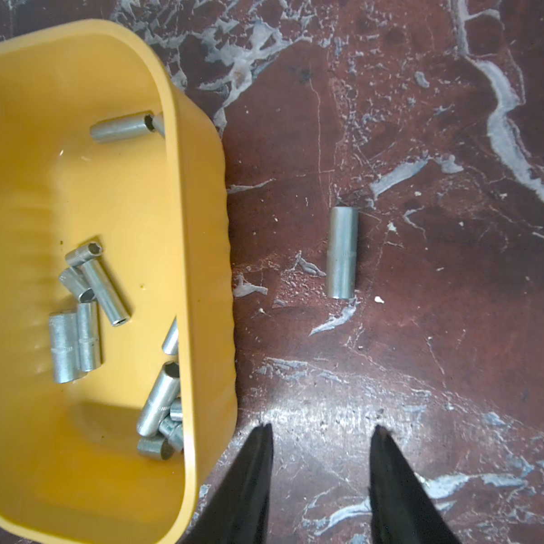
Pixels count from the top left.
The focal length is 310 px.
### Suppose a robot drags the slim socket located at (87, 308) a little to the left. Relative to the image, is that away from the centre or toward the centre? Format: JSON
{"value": "away from the centre"}

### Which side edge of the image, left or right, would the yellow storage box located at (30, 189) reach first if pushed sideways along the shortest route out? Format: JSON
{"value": "left"}

